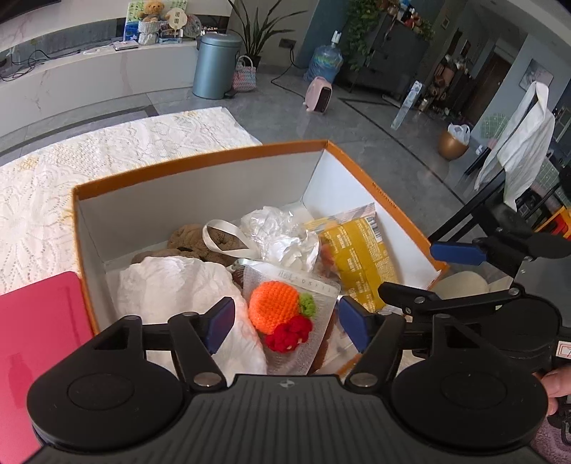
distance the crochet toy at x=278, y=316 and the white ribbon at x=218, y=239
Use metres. Approximately 0.096 metres.
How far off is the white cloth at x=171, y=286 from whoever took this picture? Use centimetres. 15.4 centimetres or so.
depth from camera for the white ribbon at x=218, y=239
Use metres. Roughly 0.228 metres from the viewpoint.
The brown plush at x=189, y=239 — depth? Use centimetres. Looks like 22.9 centimetres.
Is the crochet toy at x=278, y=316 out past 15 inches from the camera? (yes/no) no
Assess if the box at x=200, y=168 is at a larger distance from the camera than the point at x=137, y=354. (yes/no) yes
